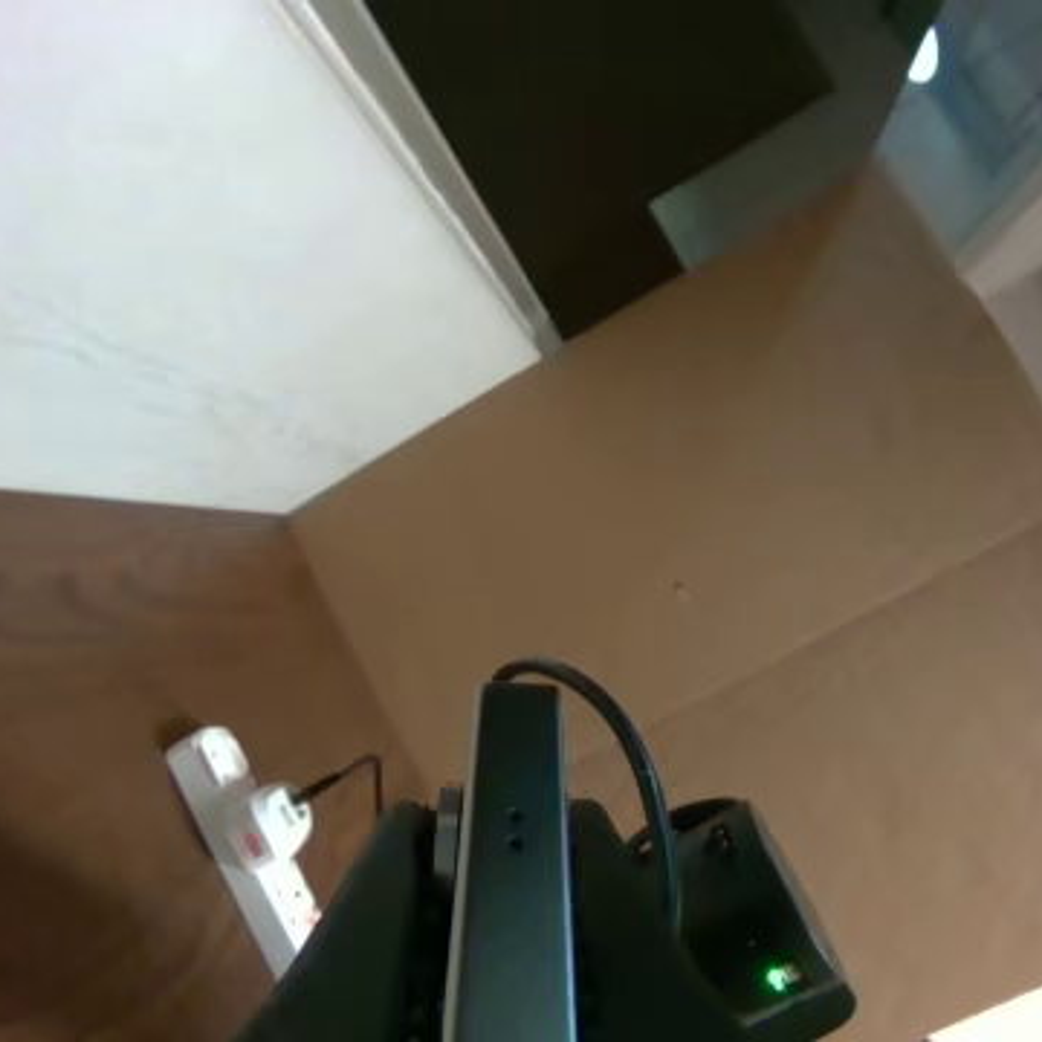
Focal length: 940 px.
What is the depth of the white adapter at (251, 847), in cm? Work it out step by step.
True size ≈ 7.0 cm
Edge pixels: (217, 865), (310, 818)
Size in the image = √((310 − 217)² + (865 − 818)²) = 104 px
Depth = focal length × true size / size in the image = 940 × 7.0 / 104 = 63.3 cm
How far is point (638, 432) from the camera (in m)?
1.017
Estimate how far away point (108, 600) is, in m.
0.706
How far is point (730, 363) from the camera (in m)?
0.996
